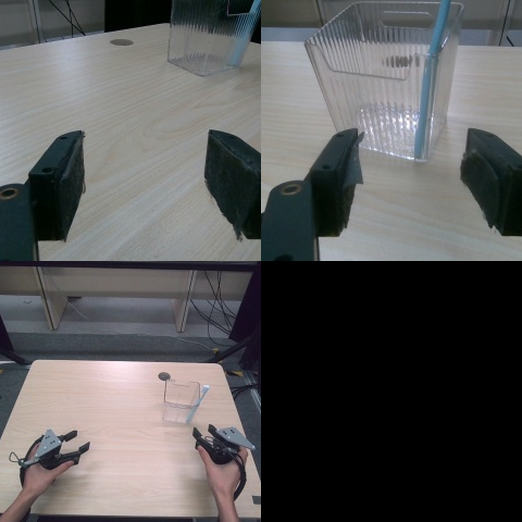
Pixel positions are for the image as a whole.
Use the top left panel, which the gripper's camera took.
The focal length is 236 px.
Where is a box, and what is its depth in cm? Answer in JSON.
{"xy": [212, 33], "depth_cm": 30.7}
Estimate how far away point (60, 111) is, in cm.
24.9
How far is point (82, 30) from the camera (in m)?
1.659
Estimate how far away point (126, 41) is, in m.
0.491
